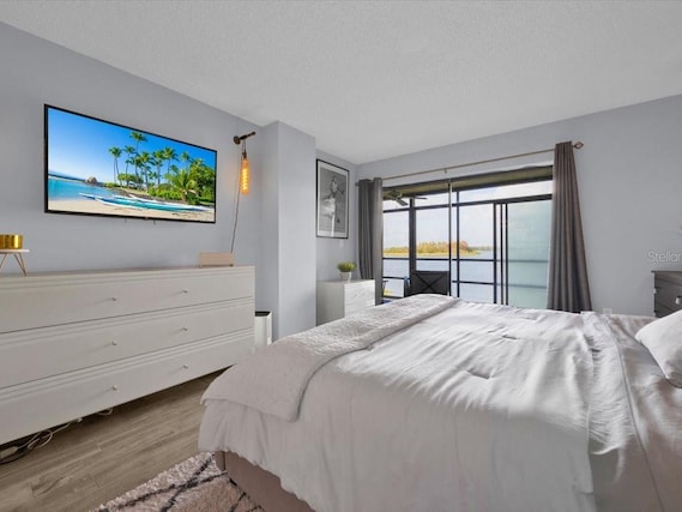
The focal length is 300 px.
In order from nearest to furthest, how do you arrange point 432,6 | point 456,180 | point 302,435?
point 302,435
point 432,6
point 456,180

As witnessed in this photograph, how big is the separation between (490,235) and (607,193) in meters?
1.33

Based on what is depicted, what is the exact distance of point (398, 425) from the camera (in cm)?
94

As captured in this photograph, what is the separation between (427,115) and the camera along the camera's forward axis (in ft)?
11.1

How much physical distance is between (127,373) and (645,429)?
254 centimetres

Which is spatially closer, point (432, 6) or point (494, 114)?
point (432, 6)

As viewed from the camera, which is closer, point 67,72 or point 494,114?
point 67,72

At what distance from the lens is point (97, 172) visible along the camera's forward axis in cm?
219

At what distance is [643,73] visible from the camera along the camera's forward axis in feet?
8.85

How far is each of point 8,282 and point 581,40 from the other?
391 centimetres

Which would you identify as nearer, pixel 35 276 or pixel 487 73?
pixel 35 276

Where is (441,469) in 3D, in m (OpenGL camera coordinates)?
(0.28, -0.60, -0.86)

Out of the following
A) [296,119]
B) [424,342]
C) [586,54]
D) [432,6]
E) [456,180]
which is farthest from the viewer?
[456,180]

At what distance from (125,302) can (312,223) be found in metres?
2.34

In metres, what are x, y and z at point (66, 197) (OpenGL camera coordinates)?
(-1.97, 0.42, -2.05)

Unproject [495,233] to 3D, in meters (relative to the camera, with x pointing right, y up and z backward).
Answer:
(2.19, 0.32, -4.43)

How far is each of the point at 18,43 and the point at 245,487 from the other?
3.09 meters

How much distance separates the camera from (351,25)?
78.7 inches

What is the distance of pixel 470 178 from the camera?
14.6 feet

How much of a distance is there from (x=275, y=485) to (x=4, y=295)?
5.63 ft

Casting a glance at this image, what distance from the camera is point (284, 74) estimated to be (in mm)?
2531

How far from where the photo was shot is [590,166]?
351 centimetres

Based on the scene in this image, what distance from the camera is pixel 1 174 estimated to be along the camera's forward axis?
1832 mm
